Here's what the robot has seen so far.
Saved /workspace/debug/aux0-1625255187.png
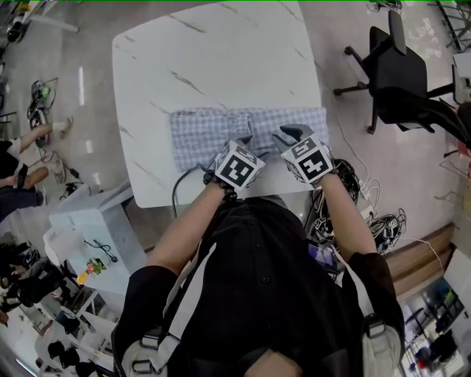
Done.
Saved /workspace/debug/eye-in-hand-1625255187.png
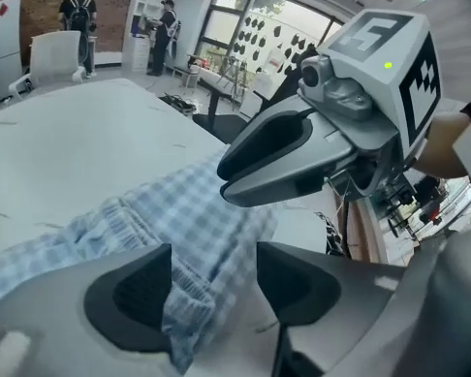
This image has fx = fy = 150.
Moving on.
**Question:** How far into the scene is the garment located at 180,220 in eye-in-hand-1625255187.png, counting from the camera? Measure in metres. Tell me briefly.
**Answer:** Approximately 0.166 metres.

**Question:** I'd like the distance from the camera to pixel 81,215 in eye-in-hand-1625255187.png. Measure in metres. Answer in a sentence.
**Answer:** It's 0.107 metres away.

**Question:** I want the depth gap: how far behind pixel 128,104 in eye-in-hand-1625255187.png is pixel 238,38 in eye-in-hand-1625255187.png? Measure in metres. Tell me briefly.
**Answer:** 2.021 metres more distance.

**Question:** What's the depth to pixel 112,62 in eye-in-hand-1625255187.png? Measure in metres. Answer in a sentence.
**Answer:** That's 1.860 metres.

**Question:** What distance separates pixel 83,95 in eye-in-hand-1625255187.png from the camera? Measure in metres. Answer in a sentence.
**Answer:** That's 0.194 metres.

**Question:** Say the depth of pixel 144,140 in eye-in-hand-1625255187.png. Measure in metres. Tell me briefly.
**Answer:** Maybe 0.210 metres.

